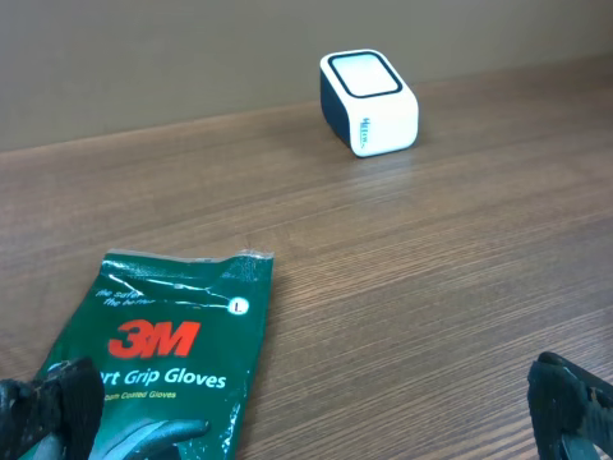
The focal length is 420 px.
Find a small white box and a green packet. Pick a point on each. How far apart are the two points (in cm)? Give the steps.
Small white box: pixel (369, 102), depth: about 46.1 cm
Green packet: pixel (167, 321), depth: about 28.0 cm
Difference across the image: about 25.8 cm
Depth difference = 46.1 - 28.0 = 18.1 cm
Distance = sqrt(difference across the image^2 + depth difference^2) = sqrt(25.8^2 + 18.1^2) = 31.5 cm
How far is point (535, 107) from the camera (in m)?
0.593
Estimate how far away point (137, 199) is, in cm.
42.7
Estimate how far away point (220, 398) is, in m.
0.235
